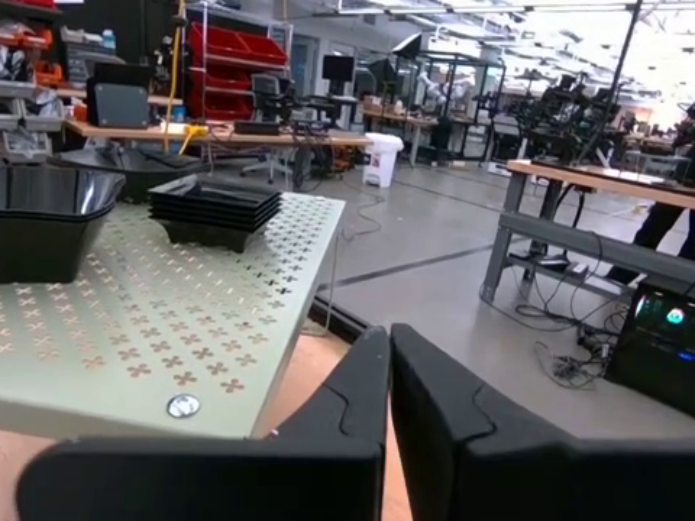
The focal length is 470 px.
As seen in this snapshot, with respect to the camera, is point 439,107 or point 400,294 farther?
point 439,107

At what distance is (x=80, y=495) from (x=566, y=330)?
113.74 inches

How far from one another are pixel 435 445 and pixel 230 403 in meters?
0.090

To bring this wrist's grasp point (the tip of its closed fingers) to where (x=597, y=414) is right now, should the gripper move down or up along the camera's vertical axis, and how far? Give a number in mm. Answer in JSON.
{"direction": "down", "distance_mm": 612}

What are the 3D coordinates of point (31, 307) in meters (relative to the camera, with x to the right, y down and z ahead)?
(-0.126, 0.019, 0.183)

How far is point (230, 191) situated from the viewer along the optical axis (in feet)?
0.944

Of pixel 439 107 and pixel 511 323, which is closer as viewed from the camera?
pixel 511 323

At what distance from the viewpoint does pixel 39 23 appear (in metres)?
1.824

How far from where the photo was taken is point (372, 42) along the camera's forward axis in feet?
15.123

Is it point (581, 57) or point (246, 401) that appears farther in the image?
point (581, 57)

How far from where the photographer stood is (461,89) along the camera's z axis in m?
4.690

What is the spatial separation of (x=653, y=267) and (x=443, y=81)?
10.424 ft

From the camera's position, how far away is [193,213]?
267 millimetres

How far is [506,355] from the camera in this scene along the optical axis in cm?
224.9

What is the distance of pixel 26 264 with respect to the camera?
0.214m

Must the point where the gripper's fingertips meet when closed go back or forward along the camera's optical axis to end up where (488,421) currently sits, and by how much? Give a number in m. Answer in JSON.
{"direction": "back", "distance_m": 0.047}

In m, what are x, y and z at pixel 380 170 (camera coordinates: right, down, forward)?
(0.317, -0.889, 4.631)

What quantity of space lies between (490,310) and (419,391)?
2759 mm

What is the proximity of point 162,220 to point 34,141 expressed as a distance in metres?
1.991

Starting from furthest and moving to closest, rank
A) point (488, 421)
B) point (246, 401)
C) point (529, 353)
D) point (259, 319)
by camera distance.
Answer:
point (529, 353), point (259, 319), point (246, 401), point (488, 421)

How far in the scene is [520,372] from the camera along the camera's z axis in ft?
6.991

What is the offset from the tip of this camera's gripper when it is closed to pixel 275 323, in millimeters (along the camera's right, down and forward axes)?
(-38, 7, 86)

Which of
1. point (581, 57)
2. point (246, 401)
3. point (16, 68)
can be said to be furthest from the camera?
point (581, 57)

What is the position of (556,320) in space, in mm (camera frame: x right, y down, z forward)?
(1204, 346, 2719)

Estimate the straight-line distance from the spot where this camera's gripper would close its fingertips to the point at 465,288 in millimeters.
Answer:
2914

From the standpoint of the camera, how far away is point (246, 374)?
0.158m

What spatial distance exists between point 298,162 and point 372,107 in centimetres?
121.0
